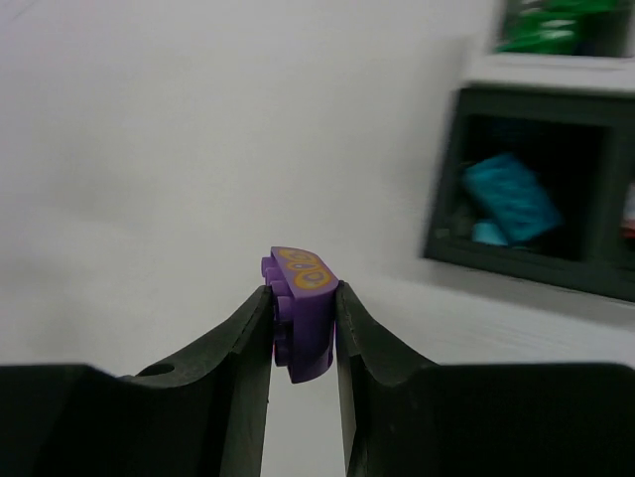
(1) How far is the spot at pixel (x=6, y=322) from where the picture was taken?
A. 87.9 inches
B. 21.4 inches
C. 54.9 inches
D. 34.3 inches
Solution: B. 21.4 inches
(2) How far is the spot at pixel (x=122, y=402) from where the picture was taken?
A. 2.6 inches
B. 1.6 inches
C. 6.7 inches
D. 4.1 inches
Solution: B. 1.6 inches
(3) How far is the spot at pixel (x=125, y=247) from where the picture was taken?
A. 4.4 inches
B. 19.0 inches
C. 9.1 inches
Solution: B. 19.0 inches
(4) How far is the spot at pixel (x=352, y=218) from where the picture was taken?
A. 54.1 inches
B. 23.3 inches
C. 35.5 inches
D. 15.3 inches
Solution: D. 15.3 inches
(5) How far is the spot at pixel (x=56, y=101) from where the picture was taken?
A. 21.4 inches
B. 30.4 inches
C. 43.3 inches
Solution: A. 21.4 inches
